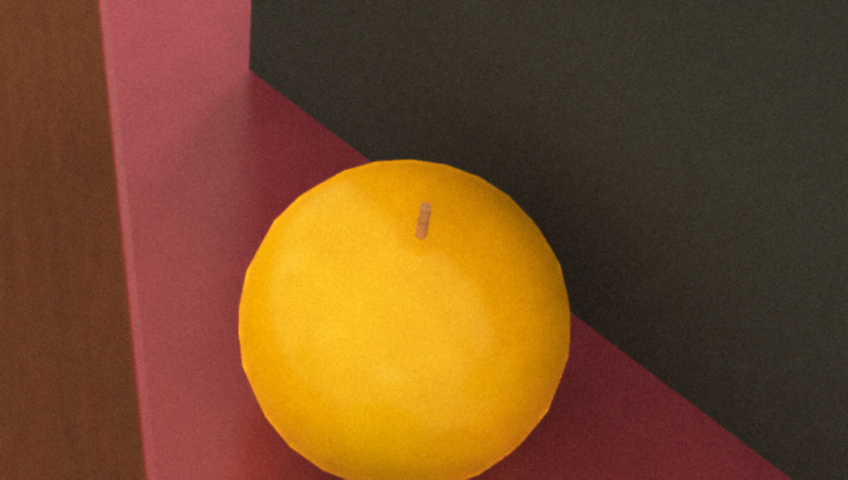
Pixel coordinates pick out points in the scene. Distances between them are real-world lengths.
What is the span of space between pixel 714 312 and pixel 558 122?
0.06 metres

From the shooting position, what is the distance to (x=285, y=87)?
46.8 cm

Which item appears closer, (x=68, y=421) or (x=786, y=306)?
(x=786, y=306)

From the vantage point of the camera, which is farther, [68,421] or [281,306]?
[68,421]

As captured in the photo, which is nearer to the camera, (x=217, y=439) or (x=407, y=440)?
(x=407, y=440)

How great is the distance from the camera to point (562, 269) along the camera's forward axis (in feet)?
1.41

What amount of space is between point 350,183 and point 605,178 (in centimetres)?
6.4

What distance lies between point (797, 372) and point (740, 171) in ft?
0.19

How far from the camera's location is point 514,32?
385 mm

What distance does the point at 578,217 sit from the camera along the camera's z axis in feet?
1.35

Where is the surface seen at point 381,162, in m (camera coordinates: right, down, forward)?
(-0.010, -0.018, 0.385)

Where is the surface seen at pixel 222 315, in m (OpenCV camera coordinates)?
(-0.052, 0.020, 0.426)

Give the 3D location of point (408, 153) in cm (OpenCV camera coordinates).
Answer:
(-0.4, -2.3, 44.6)

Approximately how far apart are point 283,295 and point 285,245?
0.50 inches

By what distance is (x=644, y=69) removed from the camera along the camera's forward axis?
1.187 ft

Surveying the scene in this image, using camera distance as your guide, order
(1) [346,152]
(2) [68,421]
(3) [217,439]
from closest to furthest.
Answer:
(3) [217,439]
(1) [346,152]
(2) [68,421]

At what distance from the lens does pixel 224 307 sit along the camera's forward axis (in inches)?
16.83

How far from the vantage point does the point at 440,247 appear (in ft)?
1.17

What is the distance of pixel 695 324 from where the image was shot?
40.4cm

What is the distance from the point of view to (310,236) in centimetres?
36.3

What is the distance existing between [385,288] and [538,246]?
0.04 meters

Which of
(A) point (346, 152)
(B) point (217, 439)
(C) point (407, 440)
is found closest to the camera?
(C) point (407, 440)

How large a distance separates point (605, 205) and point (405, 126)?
6.6 centimetres
